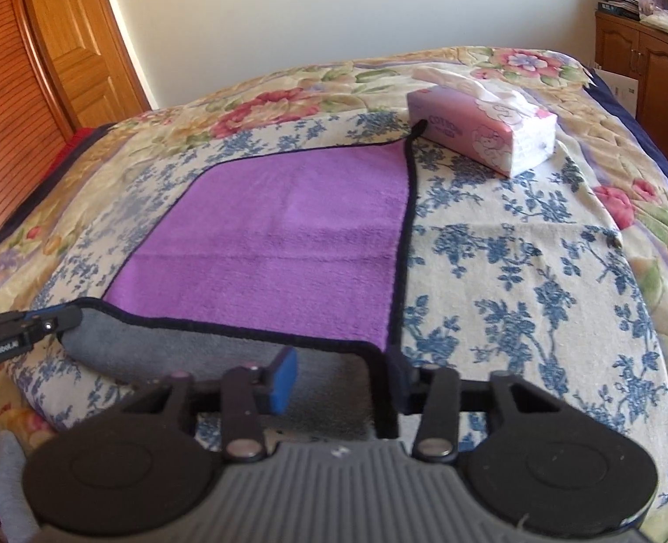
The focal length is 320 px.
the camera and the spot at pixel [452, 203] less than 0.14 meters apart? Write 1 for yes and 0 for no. 0
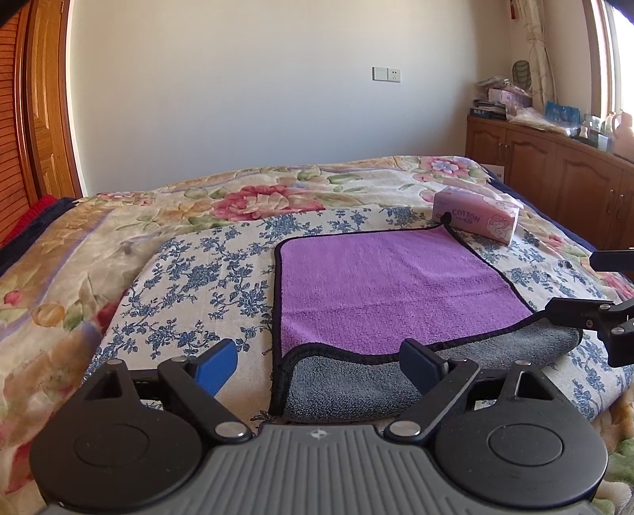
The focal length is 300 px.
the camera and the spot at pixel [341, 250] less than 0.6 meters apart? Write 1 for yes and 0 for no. 1
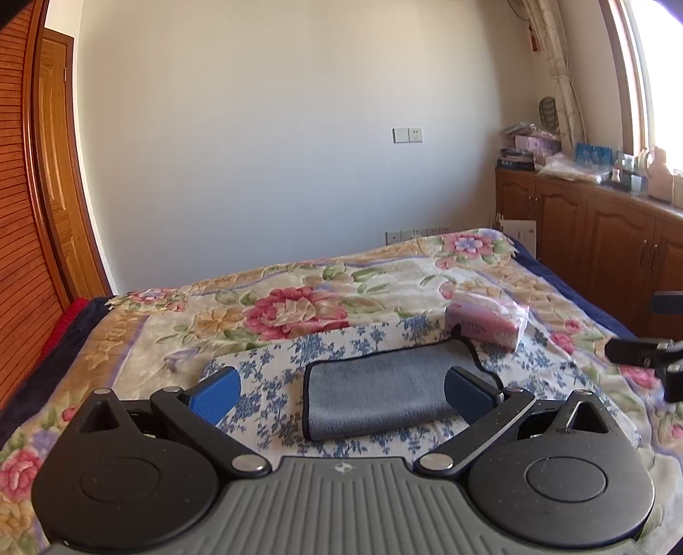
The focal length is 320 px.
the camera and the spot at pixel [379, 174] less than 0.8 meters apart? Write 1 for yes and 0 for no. 0
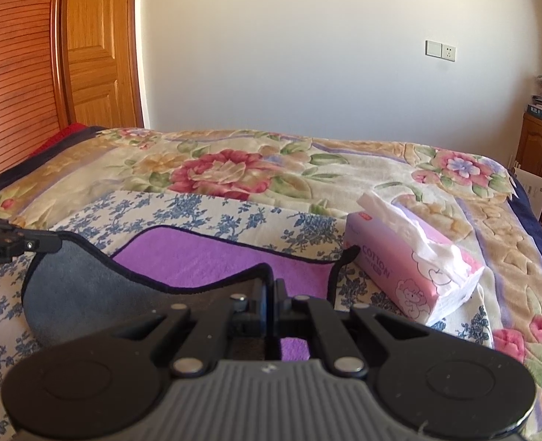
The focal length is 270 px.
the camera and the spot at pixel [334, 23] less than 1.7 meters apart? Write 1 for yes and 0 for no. 1
